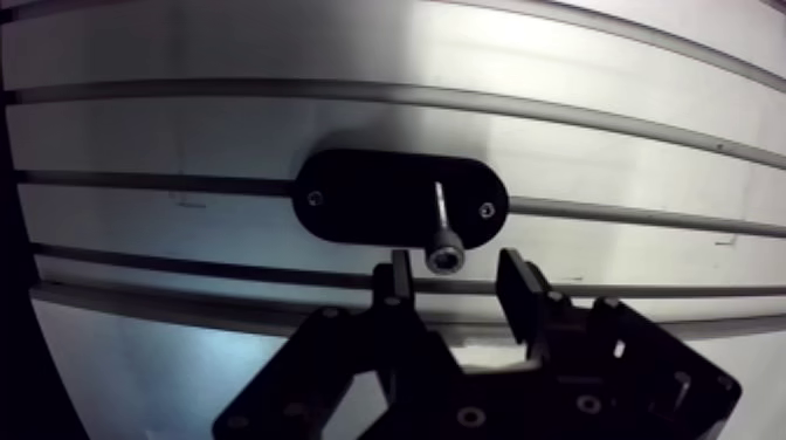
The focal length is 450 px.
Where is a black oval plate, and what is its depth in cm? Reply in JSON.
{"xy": [362, 199], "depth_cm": 20.8}
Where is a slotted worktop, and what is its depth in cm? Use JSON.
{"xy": [176, 133], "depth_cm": 20.7}
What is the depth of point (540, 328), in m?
0.121
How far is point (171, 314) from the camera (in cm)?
24.0
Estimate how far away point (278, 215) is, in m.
0.224
